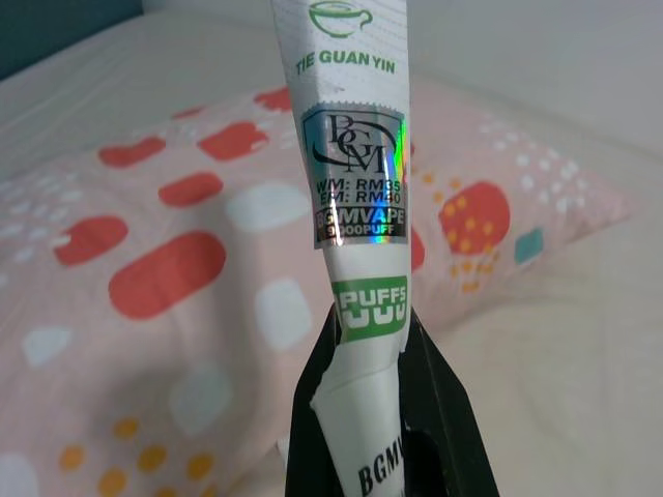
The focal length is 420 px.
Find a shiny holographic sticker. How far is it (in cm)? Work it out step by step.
Pixel: (355, 142)
Opposite edges: (353, 104), (361, 242)
Apparent size = √((361 - 353)² + (242 - 104)²) = 138 px
Actual size ≈ 2.5 cm
Depth = focal length × actual size / apparent size = 420 × 2.5 / 138 = 7.6 cm
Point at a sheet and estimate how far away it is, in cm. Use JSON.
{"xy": [557, 364], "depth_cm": 41.3}
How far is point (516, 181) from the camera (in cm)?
37.1
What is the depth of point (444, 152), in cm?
37.1
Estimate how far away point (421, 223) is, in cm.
33.2
